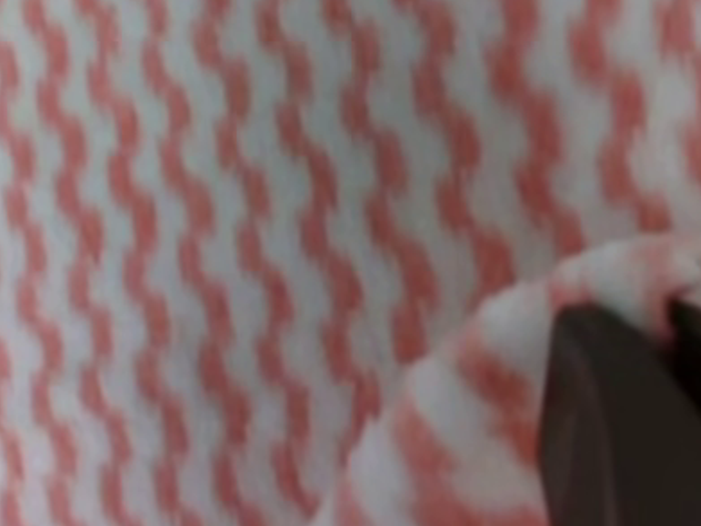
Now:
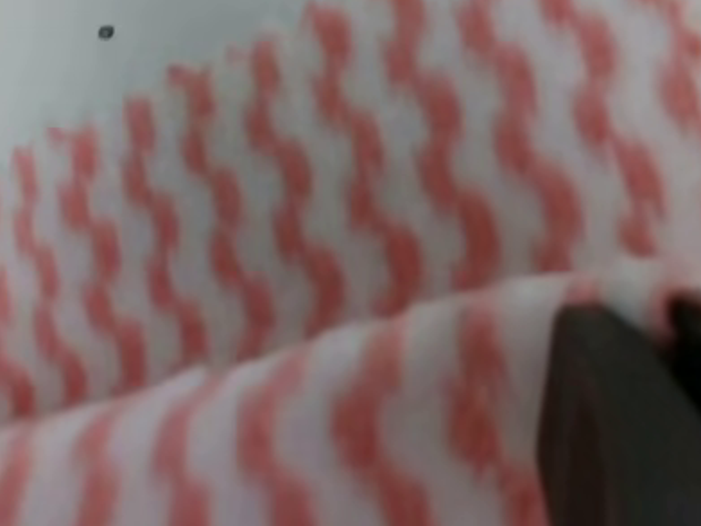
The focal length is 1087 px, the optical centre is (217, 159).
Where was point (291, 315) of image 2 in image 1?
[409, 31]
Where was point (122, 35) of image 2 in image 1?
out of view
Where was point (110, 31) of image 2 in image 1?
out of view
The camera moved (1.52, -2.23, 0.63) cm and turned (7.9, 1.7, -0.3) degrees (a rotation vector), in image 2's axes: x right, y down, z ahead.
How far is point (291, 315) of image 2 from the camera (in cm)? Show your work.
In image 1: (409, 31)
Lens distortion: small
Corrected for the turn = (409, 31) rotated by (-7.9, -1.7, 0.3) degrees = (375, 183)
Parallax in y = 183 - 315 = -132 px
Pixels from centre = 183 - 159 = 24 px
Depth = (focal length · move down - pixels from centre · move ahead) / parallax = (1087 · (-2.23) - 24 · 0.63) / (-132) = (-2424.01 - 15.12) / (-132) = -2439.13 / (-132) = 18.5 cm
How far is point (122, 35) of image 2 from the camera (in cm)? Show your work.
In image 1: out of view, so can't triangulate
Depth by eye ≈ 22.6 cm
